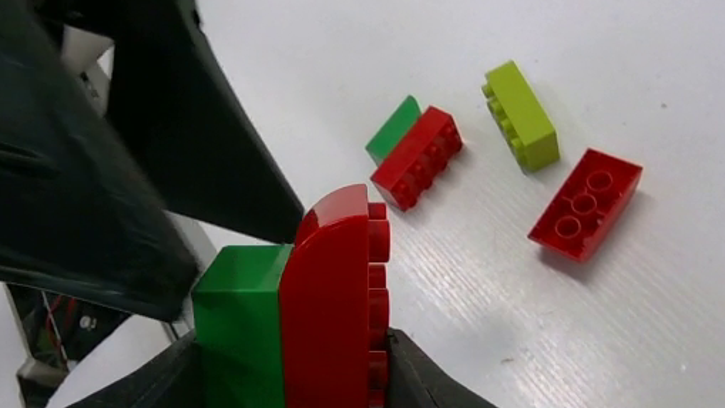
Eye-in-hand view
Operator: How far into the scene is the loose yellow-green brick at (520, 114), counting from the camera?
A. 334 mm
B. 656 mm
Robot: A.
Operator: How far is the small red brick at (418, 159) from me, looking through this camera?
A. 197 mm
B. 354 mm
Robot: B.
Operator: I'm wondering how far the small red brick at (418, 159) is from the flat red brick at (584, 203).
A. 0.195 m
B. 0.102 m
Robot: B.
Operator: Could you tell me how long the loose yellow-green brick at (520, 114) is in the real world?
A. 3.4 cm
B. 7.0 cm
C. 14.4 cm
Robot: B.
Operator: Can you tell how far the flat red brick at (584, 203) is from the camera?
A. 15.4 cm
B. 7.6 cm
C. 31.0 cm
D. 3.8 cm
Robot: C.
